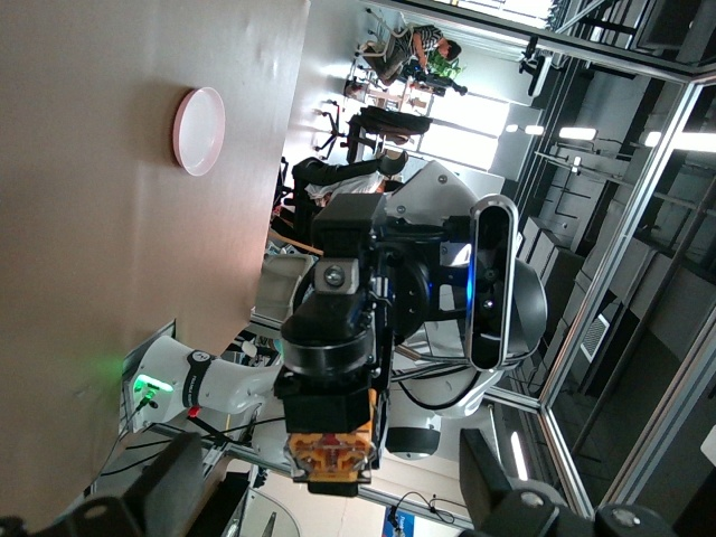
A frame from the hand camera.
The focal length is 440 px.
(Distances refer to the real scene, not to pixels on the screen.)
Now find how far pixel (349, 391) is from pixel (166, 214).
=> 745 mm
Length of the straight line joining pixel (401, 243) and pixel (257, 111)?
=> 959 mm
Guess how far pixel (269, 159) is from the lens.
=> 1307 mm
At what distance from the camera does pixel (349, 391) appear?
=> 252 mm
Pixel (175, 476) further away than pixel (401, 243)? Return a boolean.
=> False
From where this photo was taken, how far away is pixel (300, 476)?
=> 285 mm
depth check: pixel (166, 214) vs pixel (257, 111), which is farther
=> Pixel (257, 111)
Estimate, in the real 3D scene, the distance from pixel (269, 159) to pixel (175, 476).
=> 1267 mm
